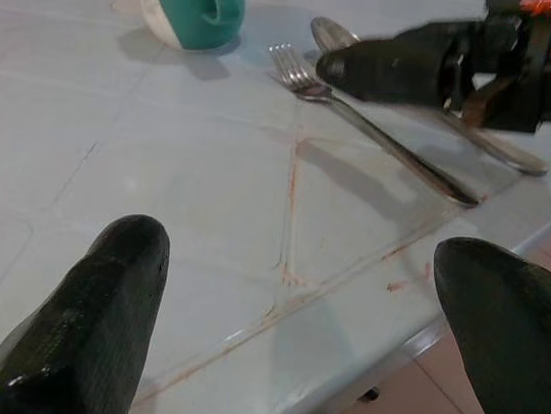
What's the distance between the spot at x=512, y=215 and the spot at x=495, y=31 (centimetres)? approx 9.0 centimetres
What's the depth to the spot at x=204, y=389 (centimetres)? Approximately 13.6 centimetres.
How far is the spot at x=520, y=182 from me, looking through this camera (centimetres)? It's 22.1 centimetres away.
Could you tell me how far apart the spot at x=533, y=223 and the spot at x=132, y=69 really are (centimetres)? About 26.7 centimetres.
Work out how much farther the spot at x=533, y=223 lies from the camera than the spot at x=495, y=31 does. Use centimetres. About 3.9 centimetres.
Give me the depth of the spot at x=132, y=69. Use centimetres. Close to 29.3 centimetres.
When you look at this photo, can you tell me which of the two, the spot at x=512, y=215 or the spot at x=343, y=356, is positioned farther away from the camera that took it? The spot at x=512, y=215, by depth.
